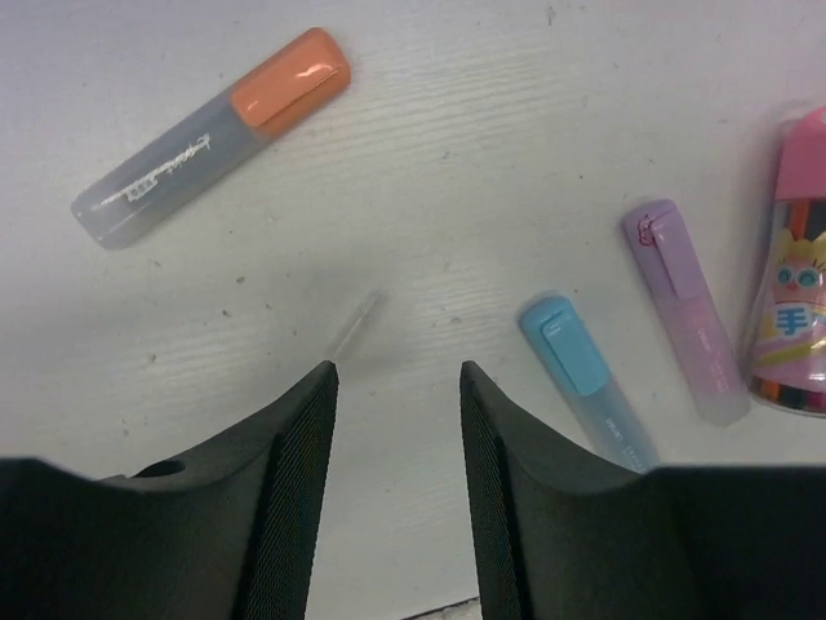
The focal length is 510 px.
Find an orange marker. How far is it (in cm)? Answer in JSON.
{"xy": [213, 136], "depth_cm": 18.6}
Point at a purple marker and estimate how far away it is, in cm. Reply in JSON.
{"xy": [684, 310], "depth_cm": 23.5}
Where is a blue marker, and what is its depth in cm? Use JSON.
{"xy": [581, 375], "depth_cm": 22.6}
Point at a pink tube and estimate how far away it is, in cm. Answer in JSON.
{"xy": [790, 323], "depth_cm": 21.8}
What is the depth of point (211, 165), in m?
0.19
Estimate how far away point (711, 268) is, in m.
0.24
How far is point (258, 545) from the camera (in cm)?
7.2
